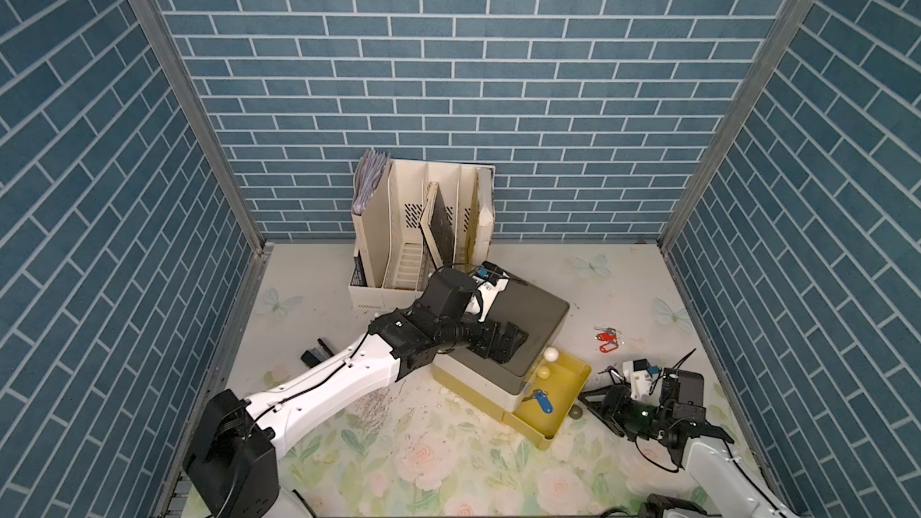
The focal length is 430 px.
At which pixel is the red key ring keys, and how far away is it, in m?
(609, 335), 1.046 m
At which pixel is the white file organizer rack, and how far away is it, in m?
(421, 218), 0.993 m
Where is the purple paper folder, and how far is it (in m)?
(371, 167), 0.965 m
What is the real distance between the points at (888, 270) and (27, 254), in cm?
122.8
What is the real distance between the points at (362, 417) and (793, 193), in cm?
95.9
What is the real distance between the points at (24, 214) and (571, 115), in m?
0.979
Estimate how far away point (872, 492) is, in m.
0.670
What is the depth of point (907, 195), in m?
0.618
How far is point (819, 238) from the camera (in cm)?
76.0
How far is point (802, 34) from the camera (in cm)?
80.6
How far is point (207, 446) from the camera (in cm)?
44.4
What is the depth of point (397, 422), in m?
0.899
